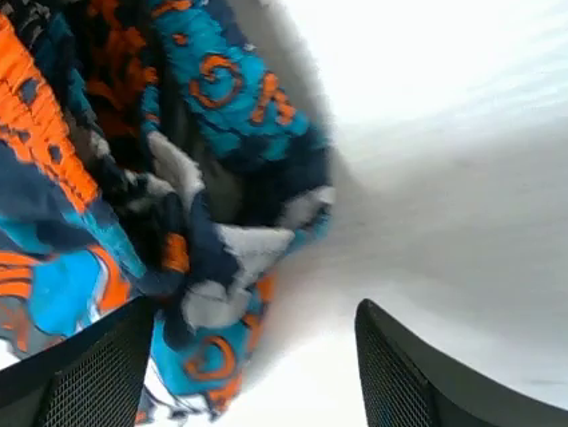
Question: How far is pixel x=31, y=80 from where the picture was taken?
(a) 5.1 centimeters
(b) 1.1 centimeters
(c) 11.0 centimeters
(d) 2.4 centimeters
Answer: c

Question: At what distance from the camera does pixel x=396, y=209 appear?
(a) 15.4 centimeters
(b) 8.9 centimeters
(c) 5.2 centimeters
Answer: a

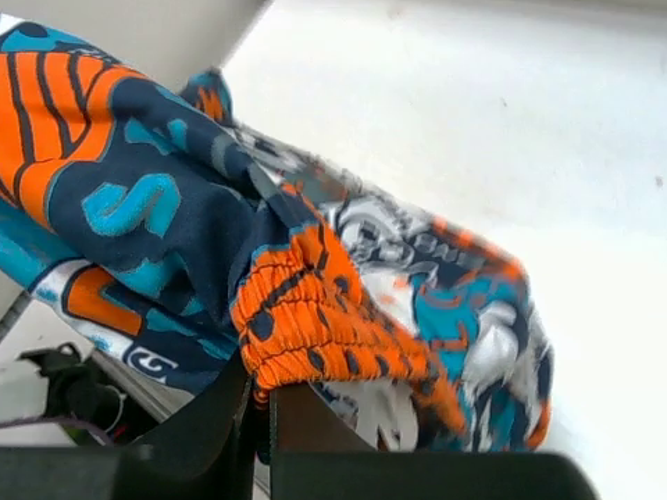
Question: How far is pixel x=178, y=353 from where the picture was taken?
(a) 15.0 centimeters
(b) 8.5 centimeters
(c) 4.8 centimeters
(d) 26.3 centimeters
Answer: a

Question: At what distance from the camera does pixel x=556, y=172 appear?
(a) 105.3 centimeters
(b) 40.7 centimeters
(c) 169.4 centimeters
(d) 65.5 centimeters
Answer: d

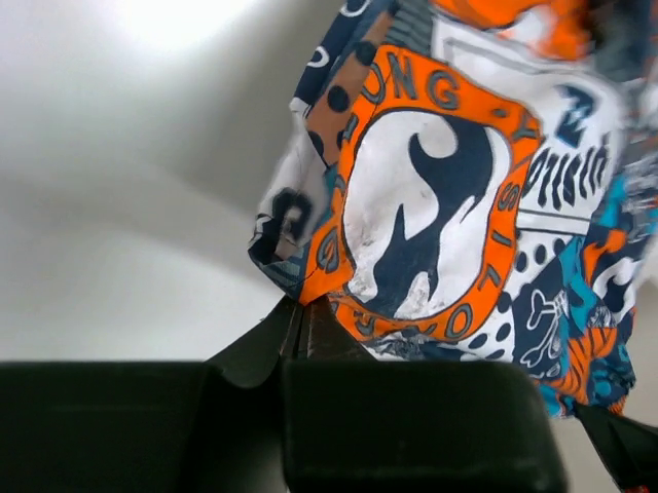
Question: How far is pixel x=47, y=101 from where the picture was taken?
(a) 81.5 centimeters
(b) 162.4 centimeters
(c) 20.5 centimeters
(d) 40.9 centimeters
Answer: c

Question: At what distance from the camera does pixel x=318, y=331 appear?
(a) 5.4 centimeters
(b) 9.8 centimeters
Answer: b

